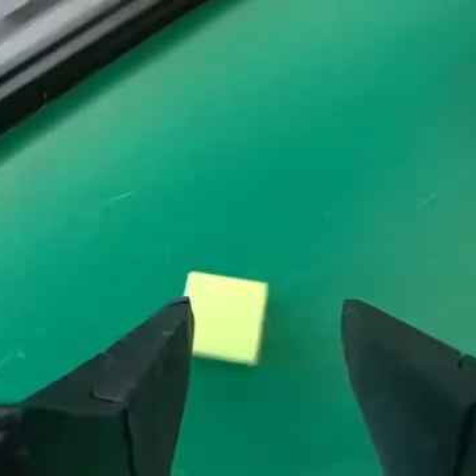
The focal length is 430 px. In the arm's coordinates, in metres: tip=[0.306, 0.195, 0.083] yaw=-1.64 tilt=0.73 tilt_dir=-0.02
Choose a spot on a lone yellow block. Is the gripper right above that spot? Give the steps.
Lone yellow block: pixel (226, 317)
Spot straight below the gripper: (264, 346)
Error right in the image ≈ -0.014 m
Error up in the image ≈ 0.009 m
Image right, in the arm's axes = (cos(yaw), sin(yaw)) = (cos(-1.64), sin(-1.64)) = (-0.069, -0.998)
Image up, in the arm's axes = (-sin(yaw), cos(yaw)) = (0.998, -0.069)
Move = error right * image right + error up * image up = -0.014 * (-0.069, -0.998) + 0.009 * (0.998, -0.069) = (0.010, 0.013) m
Goal = tip + move = (0.306, 0.195) + (0.010, 0.013) = (0.316, 0.208) m
Distance to move = sqrt(0.010^2 + 0.013^2) = 0.016 m
Lined up (within 0.02 m)? 0.016 < 0.02, so yes
